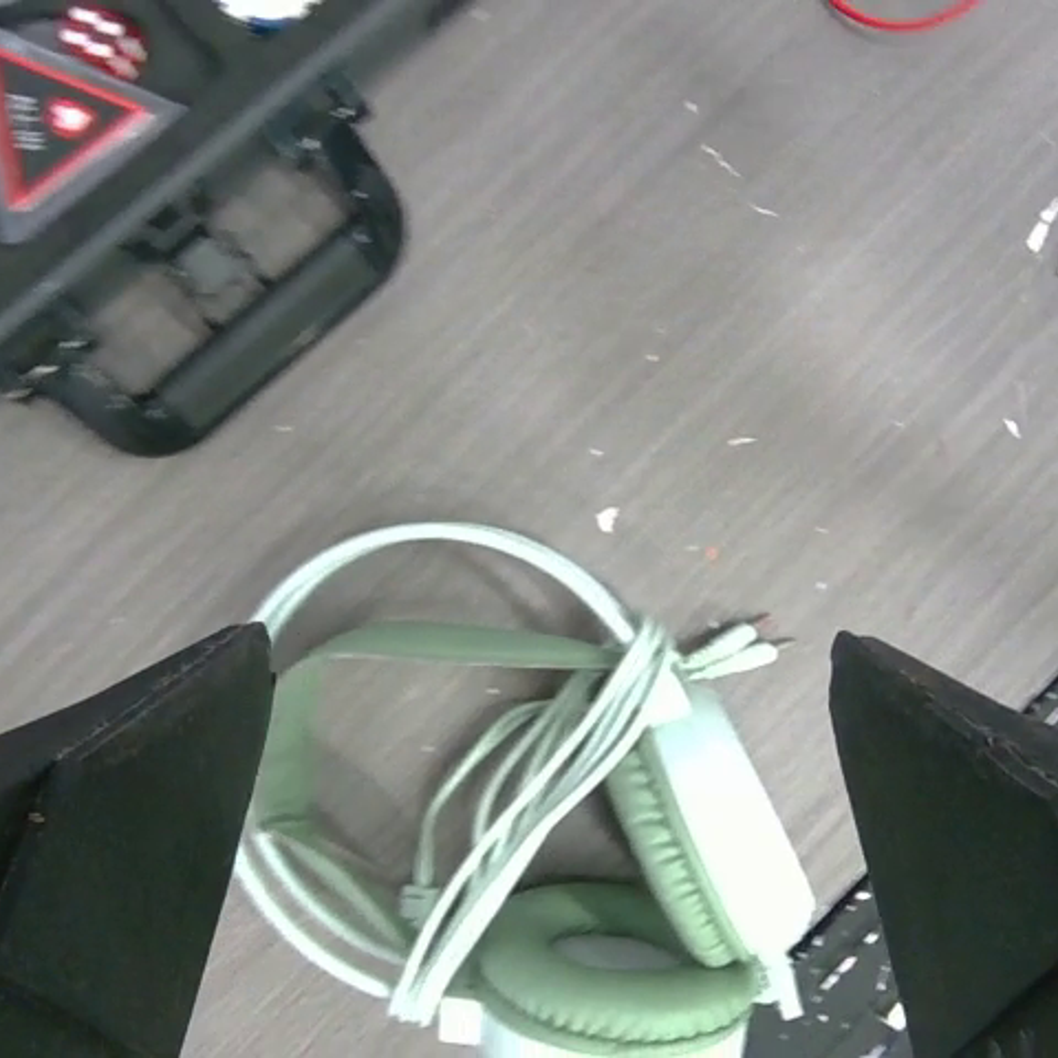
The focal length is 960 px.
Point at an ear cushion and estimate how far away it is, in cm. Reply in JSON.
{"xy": [580, 1008], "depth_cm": 30.5}
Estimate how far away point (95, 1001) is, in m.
0.092
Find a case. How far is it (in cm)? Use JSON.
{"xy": [16, 342], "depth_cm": 30.7}
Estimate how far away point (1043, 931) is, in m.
0.080
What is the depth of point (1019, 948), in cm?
8.4
